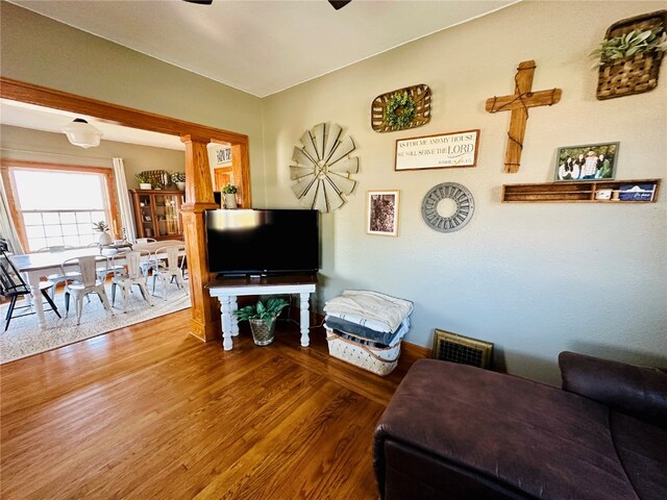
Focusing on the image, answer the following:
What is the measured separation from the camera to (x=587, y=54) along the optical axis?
1.42 m

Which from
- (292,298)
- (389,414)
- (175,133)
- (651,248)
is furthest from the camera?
(292,298)

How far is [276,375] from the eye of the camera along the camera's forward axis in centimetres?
213

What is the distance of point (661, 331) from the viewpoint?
1406 mm

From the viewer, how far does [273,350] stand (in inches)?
98.4

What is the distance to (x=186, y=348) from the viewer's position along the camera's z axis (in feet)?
8.33

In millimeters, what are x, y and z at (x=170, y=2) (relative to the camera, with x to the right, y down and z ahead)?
(-963, -1462, 1540)

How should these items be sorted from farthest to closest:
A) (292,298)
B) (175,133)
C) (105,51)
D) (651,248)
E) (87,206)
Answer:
(87,206), (292,298), (175,133), (105,51), (651,248)

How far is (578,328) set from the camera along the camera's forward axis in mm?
1590

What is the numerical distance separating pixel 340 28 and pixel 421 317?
2.23 metres

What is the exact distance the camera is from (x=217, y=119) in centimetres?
256

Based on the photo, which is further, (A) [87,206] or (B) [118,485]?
(A) [87,206]

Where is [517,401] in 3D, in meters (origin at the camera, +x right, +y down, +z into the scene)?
(0.85, 0.70, 1.21)

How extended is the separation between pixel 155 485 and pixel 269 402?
2.29 ft

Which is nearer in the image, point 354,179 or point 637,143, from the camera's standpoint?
point 637,143

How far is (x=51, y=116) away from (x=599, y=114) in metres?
5.71

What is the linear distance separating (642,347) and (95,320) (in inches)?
193

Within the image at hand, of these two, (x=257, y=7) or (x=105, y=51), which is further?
(x=105, y=51)

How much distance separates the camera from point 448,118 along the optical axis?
1863 millimetres

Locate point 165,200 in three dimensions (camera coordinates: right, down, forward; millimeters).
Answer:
(-3557, -1046, 5512)

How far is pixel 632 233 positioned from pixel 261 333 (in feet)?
8.98

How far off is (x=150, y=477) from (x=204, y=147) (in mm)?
2490

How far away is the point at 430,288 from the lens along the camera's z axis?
210 cm
